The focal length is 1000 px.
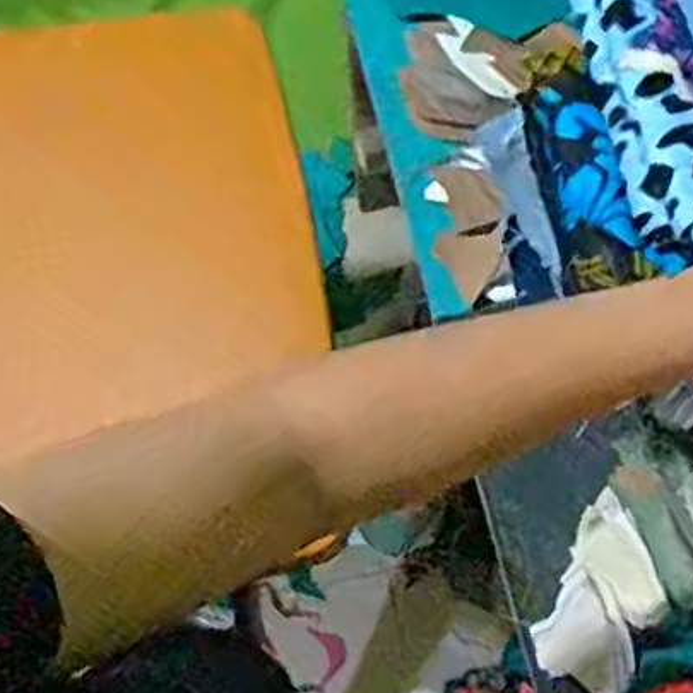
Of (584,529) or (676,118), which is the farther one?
(584,529)

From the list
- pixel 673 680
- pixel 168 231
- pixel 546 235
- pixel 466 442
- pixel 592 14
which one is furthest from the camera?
pixel 168 231

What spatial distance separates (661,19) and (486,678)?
1.025 meters

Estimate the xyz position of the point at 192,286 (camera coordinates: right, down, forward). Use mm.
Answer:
(-206, -79, 1366)

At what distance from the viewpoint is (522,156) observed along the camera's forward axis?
59.2cm

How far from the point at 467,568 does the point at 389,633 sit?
0.466ft

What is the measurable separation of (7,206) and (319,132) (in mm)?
499

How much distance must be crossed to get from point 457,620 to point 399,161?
691 mm

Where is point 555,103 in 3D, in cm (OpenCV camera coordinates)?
(11.5, -13.3, 55.3)

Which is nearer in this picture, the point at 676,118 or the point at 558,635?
the point at 676,118

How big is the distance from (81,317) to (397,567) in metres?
0.539

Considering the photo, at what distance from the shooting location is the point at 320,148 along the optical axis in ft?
5.051

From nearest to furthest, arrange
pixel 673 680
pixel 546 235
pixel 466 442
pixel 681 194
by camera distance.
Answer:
pixel 466 442 < pixel 681 194 < pixel 546 235 < pixel 673 680

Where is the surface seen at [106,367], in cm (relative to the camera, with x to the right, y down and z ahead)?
(-32.4, 2.9, 137.5)

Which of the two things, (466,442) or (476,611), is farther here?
(476,611)

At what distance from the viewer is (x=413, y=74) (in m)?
0.957

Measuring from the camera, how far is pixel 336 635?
1356mm

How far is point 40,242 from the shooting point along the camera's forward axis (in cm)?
125.1

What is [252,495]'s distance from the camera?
1.192 ft

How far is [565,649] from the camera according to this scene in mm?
724

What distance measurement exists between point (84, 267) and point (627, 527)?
0.796 metres

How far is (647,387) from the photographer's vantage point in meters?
0.415

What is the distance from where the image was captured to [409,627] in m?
1.360
